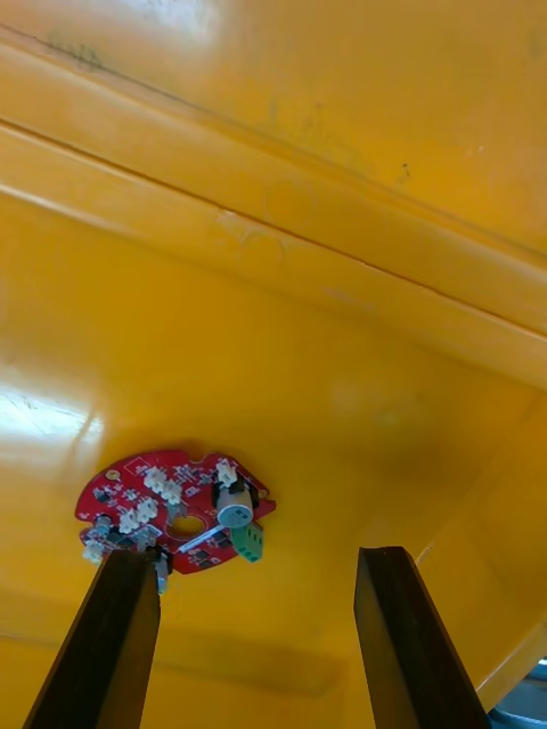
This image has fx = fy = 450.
**Question:** Which of these two is further from the camera: pixel <114, 273>, pixel <34, 160>?
**Answer:** pixel <114, 273>

**Question:** I want to know how far pixel <115, 491> is from the camera.
**Answer:** 20.3 centimetres

**Question:** For this image, determine the depth of pixel <430, 41>.
**Answer:** 14.7 centimetres

**Question:** Given pixel <42, 40> and pixel <65, 296>, return the one farther from the camera.
**Answer:** pixel <65, 296>

